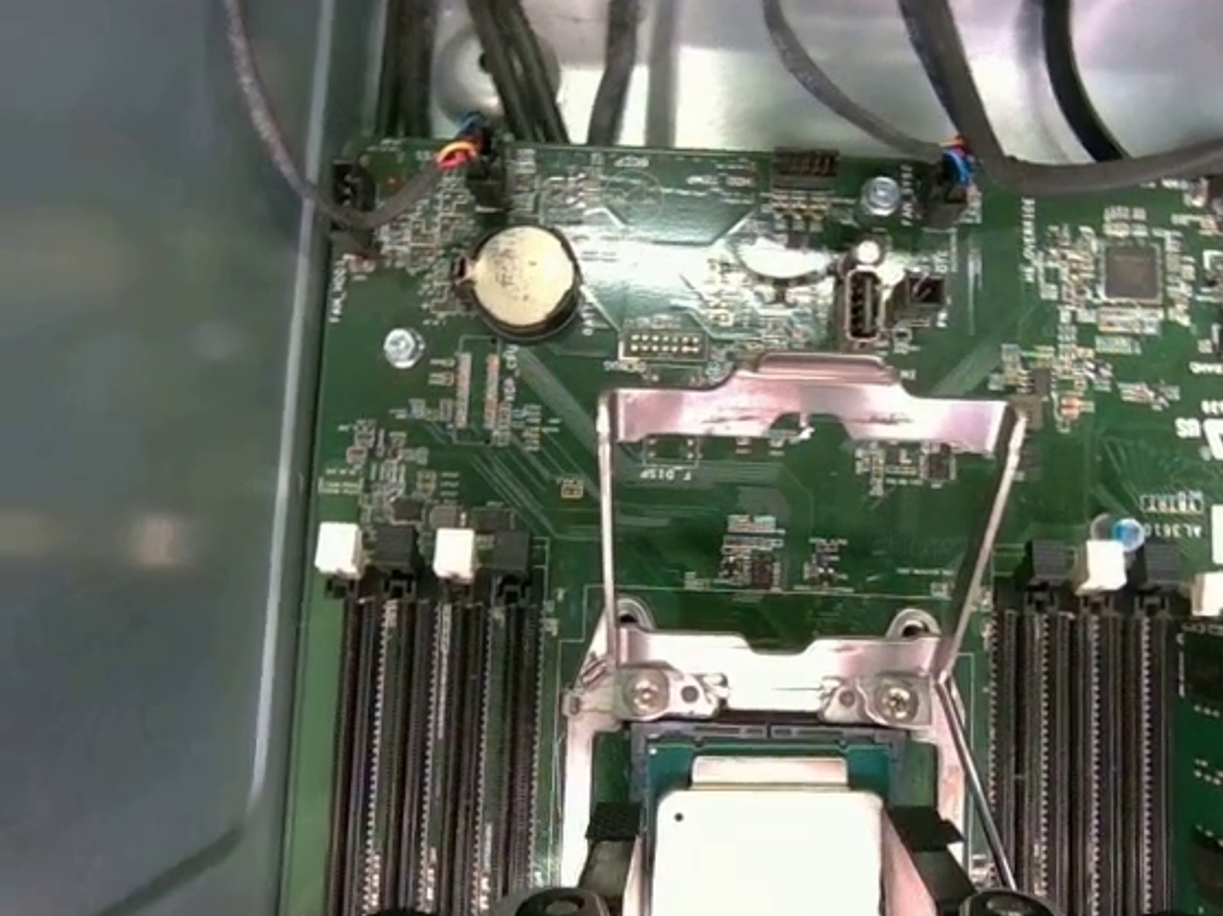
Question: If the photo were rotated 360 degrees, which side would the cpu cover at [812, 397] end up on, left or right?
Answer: right

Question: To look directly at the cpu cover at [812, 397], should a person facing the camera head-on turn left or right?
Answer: left

